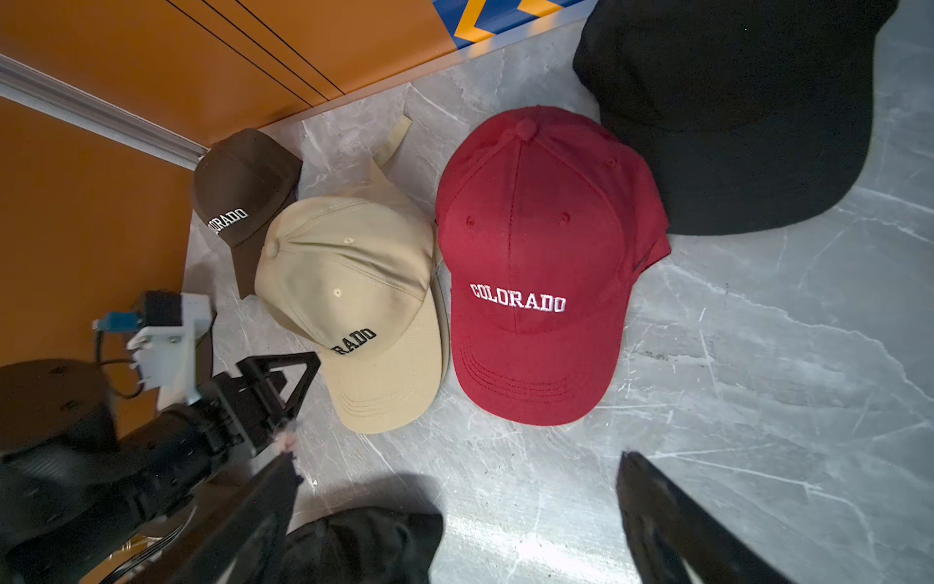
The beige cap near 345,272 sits 0.32 metres from the camera.
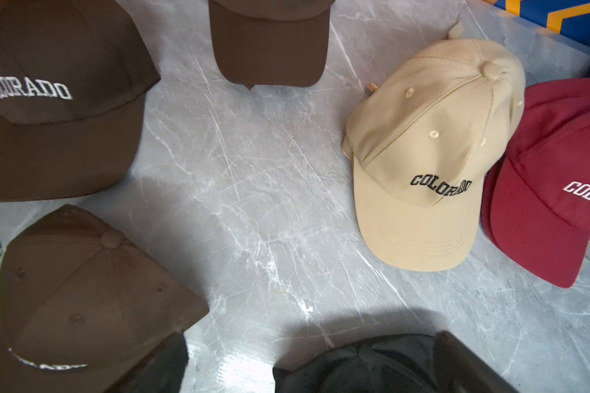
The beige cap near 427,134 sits 0.25 metres from the camera.
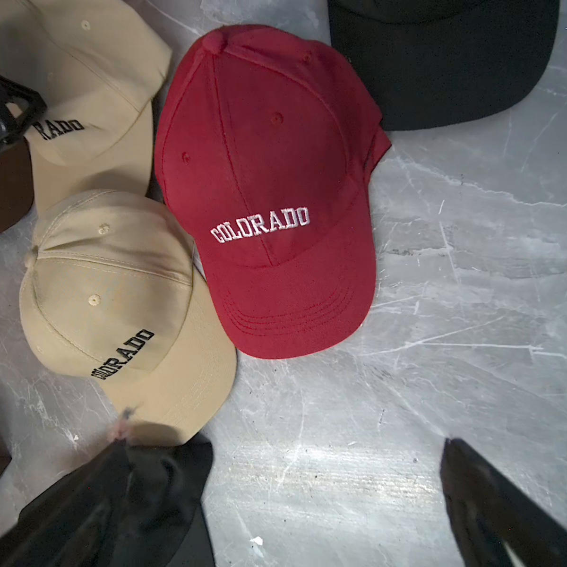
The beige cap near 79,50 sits 0.31 metres from the camera.
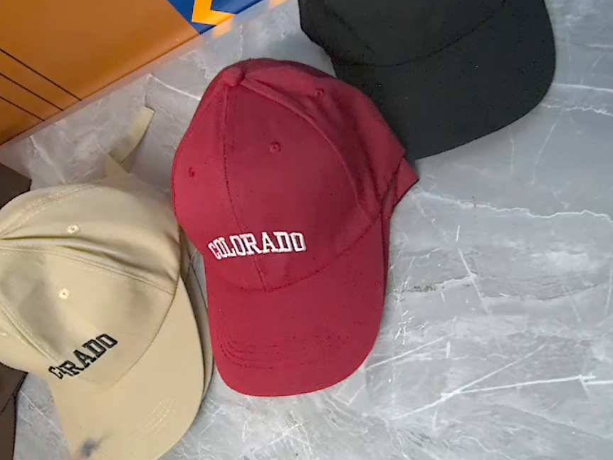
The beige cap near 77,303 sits 0.40 metres from the camera.
